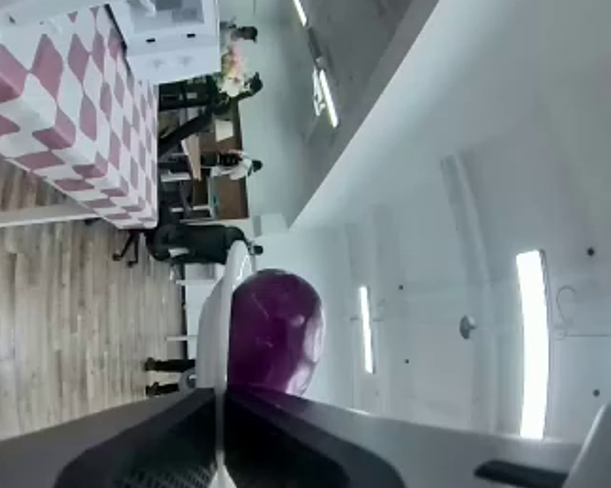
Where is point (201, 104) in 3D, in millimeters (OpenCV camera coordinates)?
(-675, -987, 1784)

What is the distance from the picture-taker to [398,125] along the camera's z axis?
246.4 centimetres

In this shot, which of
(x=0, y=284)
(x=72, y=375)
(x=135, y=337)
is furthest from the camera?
(x=135, y=337)

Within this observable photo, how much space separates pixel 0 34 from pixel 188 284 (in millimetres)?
4831

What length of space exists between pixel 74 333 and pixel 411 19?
9.217ft

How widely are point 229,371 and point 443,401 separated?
13.551 ft

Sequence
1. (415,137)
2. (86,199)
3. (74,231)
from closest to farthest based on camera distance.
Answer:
(86,199)
(74,231)
(415,137)

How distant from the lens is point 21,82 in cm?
20.8

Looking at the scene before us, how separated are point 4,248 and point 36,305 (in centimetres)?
37.0

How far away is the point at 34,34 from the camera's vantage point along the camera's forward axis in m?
0.217

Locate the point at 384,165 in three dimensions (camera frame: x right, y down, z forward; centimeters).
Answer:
(89.9, -85.6, 323.9)

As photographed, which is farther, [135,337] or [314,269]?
[314,269]

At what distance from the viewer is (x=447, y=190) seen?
320.4cm

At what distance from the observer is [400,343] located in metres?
4.264

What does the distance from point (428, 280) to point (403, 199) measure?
44.74 inches

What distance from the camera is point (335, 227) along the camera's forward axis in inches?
218.01

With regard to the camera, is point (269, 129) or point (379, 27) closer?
point (379, 27)

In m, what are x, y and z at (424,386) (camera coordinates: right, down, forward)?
(1.665, 1.853, 3.704)

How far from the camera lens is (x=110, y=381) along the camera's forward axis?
1726 millimetres

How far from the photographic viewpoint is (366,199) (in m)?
4.264

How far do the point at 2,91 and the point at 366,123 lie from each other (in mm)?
2480

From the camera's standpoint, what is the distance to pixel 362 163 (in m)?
3.112

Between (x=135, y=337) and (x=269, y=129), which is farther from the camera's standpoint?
(x=269, y=129)
